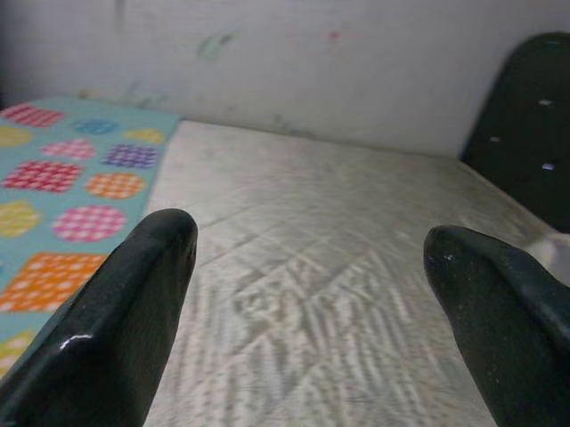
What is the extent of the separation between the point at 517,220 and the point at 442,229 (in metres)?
1.247

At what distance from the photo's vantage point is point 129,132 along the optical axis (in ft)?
3.500

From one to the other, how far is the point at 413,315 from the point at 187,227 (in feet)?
2.097

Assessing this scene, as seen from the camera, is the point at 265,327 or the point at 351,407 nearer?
the point at 351,407

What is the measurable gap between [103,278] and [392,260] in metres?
0.778

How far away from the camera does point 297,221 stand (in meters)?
0.848

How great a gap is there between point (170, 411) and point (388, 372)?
0.308 meters

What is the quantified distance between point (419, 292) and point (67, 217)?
70.3cm

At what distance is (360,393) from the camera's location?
496 millimetres

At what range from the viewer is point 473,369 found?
8.0 cm

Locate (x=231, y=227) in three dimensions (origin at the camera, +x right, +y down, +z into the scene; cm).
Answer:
(-12.3, 2.5, 77.6)

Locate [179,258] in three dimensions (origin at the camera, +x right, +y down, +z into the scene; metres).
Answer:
(-0.026, 0.010, 0.088)

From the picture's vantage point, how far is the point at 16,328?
478 millimetres

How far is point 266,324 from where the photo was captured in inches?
22.42

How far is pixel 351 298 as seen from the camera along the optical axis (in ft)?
2.166

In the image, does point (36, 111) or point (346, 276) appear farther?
point (36, 111)

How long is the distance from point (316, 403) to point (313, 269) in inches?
10.87

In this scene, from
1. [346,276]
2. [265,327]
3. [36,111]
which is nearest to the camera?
[265,327]

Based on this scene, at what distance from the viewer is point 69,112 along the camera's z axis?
108.5 centimetres

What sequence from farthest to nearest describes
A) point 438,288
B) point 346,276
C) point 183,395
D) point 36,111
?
point 36,111, point 346,276, point 183,395, point 438,288

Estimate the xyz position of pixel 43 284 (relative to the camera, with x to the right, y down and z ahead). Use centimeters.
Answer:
(-37.3, 10.4, 54.9)

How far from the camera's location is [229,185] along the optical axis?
0.934m

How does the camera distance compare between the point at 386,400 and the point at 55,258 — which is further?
the point at 55,258
